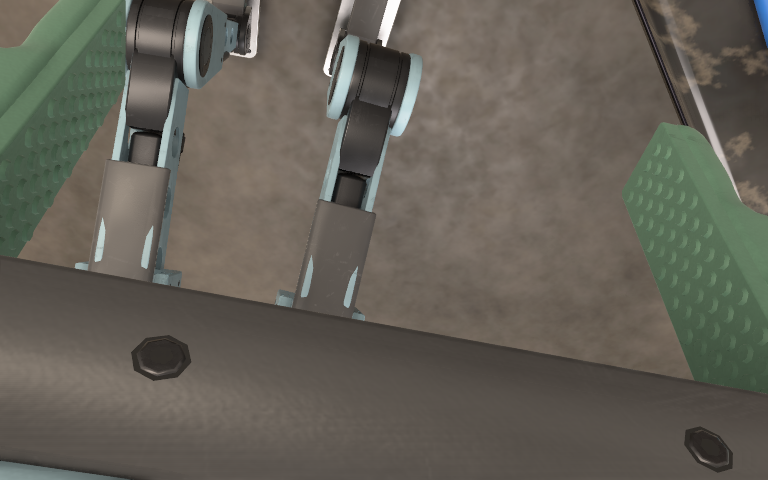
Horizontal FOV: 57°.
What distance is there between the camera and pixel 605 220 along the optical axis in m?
1.462

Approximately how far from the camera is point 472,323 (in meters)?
1.667

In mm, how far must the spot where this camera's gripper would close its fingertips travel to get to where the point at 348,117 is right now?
622

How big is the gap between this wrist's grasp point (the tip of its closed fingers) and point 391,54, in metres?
0.645

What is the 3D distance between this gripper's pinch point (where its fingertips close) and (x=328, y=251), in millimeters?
609

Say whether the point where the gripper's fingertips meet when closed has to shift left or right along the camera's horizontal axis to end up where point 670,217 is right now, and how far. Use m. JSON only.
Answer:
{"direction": "right", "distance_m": 0.054}

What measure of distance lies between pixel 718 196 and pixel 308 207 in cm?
134.5

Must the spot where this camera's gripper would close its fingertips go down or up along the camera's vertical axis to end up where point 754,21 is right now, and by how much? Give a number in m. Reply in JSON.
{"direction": "up", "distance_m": 0.102}

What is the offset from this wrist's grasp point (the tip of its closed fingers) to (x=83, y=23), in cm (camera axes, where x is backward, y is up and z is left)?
(2.6, 0.9, 5.5)

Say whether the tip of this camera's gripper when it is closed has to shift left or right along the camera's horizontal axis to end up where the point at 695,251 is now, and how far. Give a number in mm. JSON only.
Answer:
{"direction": "right", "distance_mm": 54}

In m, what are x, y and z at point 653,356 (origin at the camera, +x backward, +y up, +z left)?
(-1.728, -0.283, -0.655)

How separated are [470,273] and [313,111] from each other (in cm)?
51.3

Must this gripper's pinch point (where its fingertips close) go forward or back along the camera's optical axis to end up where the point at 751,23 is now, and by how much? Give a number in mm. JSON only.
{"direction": "forward", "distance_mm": 276}

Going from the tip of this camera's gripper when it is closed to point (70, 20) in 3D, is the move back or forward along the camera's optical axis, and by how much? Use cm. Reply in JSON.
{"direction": "back", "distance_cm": 2.7}

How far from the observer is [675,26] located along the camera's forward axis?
1.407 ft

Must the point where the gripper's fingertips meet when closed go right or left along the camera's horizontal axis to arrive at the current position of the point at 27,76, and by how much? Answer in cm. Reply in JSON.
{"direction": "left", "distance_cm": 5.6}

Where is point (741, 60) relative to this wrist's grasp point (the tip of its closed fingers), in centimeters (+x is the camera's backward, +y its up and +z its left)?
(-29.2, 8.3, -22.0)

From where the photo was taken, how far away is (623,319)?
1.647 meters

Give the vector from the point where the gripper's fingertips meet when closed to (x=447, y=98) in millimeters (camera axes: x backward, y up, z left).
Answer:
(-1139, 228, -113)

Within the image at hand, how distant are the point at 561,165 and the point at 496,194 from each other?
138 millimetres
